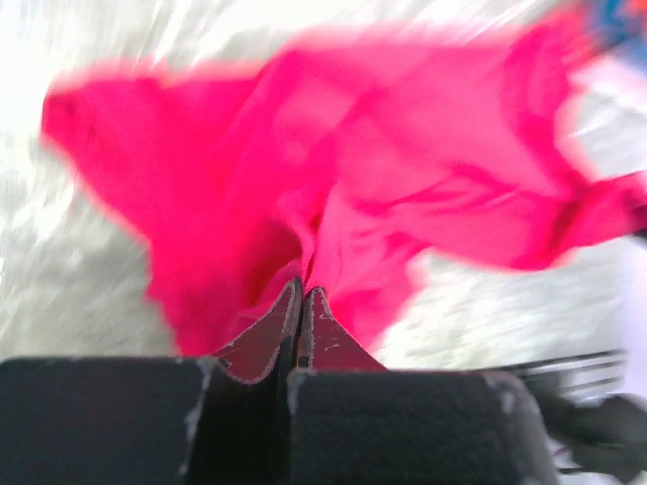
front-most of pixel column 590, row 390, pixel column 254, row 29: Pixel column 254, row 29
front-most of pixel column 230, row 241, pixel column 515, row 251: Pixel column 230, row 241
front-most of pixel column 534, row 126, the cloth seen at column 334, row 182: The cloth seen at column 334, row 182
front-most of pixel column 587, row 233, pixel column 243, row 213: Pixel column 243, row 213
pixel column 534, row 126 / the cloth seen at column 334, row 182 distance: 25 centimeters
